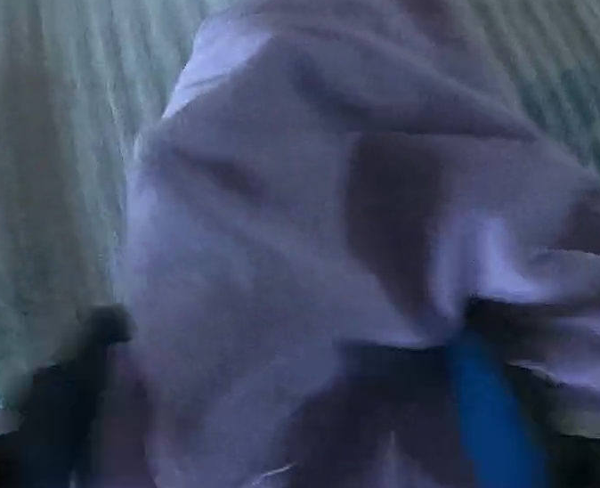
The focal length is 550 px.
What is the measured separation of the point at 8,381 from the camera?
0.392 feet

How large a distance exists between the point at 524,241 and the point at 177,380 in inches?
2.57

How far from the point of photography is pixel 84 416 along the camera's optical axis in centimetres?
8.4

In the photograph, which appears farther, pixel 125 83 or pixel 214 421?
pixel 125 83

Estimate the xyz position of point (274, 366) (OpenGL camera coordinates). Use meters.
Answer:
(-0.004, -0.021, -0.093)

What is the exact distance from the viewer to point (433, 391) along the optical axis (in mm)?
105

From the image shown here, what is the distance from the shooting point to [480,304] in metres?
0.100

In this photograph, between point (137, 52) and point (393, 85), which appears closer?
point (393, 85)

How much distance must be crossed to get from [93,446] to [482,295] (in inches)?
2.95

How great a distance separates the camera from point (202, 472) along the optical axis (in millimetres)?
88

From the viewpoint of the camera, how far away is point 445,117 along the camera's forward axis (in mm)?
103

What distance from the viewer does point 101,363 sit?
0.090 m

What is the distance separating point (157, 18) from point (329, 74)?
0.070 m

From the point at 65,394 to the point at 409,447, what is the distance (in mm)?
64

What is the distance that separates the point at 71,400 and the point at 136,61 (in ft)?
0.310

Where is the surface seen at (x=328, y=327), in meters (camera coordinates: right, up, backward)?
(0.005, -0.014, -0.093)

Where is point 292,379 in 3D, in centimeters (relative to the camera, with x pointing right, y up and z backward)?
(-0.1, -2.4, -9.4)

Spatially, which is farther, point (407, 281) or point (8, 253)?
point (8, 253)

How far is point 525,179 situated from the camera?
98 mm

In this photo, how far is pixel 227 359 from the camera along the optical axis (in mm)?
91

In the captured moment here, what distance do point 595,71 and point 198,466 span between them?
0.155 metres
